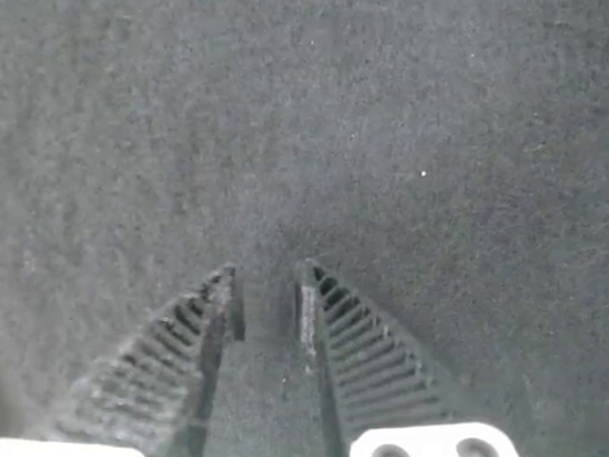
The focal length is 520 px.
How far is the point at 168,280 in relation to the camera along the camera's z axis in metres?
0.140

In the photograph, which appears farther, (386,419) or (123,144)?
(123,144)

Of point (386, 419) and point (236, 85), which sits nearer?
point (386, 419)

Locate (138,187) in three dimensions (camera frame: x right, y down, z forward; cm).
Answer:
(-4.4, -1.1, 14.0)

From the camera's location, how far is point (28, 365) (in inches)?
5.53

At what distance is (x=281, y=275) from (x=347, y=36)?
0.218 ft

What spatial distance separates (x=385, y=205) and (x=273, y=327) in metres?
0.045

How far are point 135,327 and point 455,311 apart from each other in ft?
0.283

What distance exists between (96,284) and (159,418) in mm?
67

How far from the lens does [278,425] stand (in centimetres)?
14.2

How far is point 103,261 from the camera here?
0.459ft

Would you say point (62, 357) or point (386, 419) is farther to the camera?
point (62, 357)

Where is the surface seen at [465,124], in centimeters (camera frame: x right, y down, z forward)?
(4.3, -2.8, 14.0)

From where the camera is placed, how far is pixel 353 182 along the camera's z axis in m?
0.140

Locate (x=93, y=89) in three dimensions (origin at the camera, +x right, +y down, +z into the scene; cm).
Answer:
(-5.6, -3.7, 13.9)

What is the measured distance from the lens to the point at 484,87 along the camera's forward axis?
0.460 feet

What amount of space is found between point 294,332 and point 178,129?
0.206 feet

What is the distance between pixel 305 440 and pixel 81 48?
4.74 inches

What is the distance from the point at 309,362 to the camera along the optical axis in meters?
0.141

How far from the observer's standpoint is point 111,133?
139mm

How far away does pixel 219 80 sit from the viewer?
13.9 cm
